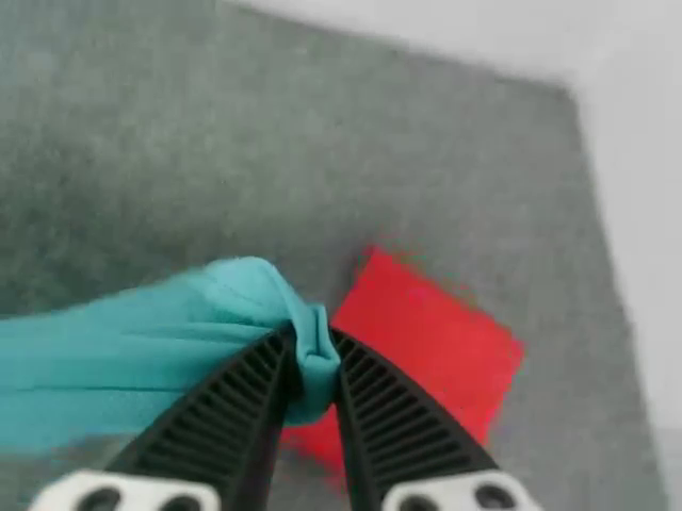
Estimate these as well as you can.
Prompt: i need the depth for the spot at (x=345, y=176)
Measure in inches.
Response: about 16.6 inches

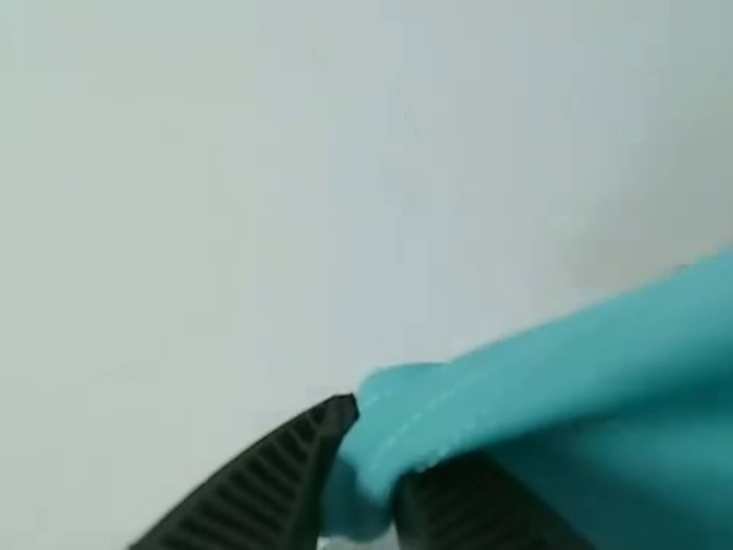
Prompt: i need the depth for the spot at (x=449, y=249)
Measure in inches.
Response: about 15.7 inches

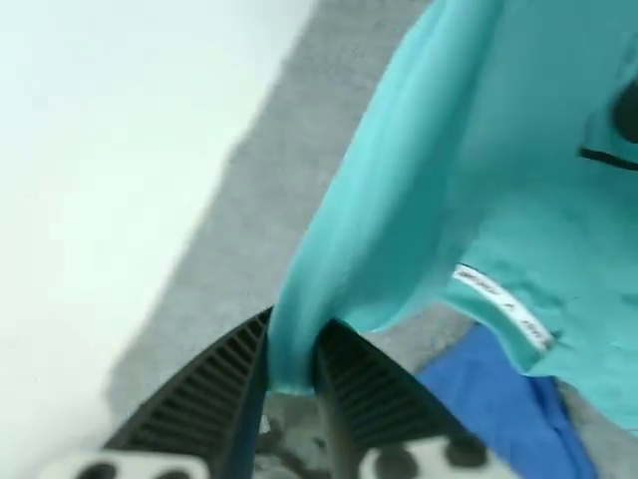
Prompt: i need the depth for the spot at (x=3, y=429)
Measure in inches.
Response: about 20.9 inches

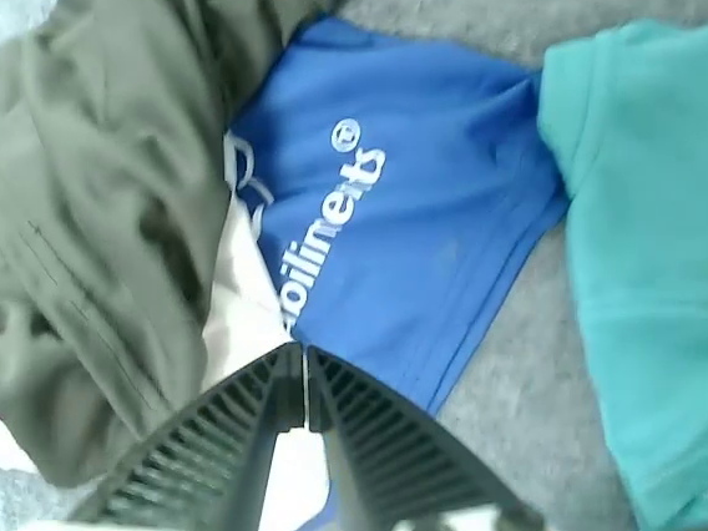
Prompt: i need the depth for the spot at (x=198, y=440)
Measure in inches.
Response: about 3.7 inches

